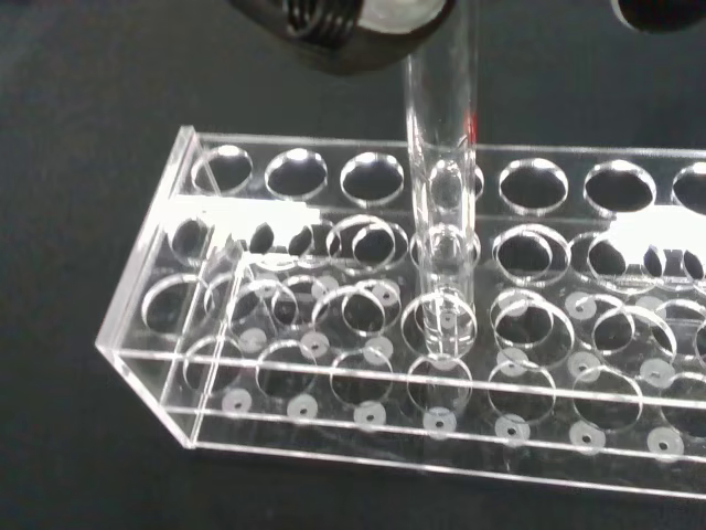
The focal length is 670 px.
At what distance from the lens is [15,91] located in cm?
35.7

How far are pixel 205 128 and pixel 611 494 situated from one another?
236 mm

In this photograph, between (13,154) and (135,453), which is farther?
(13,154)

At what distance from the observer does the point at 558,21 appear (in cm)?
34.9

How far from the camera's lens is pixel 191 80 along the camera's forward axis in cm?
35.0

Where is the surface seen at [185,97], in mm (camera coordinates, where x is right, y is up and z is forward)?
(-86, 85, 342)

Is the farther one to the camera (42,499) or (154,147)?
(154,147)

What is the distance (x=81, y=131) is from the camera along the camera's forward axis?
335 millimetres

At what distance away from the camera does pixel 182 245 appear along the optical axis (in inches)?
8.11

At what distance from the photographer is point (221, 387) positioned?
0.786 ft

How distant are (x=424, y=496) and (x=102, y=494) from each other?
0.109m

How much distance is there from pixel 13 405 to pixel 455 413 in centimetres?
16.3

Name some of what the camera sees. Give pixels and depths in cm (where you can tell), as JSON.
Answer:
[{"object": "rack", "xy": [331, 385], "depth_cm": 24.2}, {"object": "clear glass test tube", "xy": [441, 188]}]

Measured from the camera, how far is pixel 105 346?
177mm

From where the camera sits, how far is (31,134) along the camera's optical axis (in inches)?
13.27

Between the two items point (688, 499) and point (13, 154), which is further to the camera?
point (13, 154)

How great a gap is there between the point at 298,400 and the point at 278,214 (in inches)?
2.69

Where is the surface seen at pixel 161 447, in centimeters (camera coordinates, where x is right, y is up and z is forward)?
(-6.8, -6.4, 23.9)
